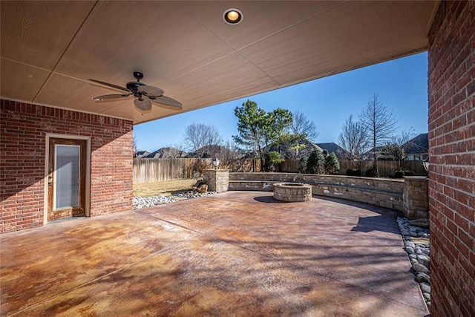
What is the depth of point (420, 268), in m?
2.29
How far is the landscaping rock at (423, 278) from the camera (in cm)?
213.6
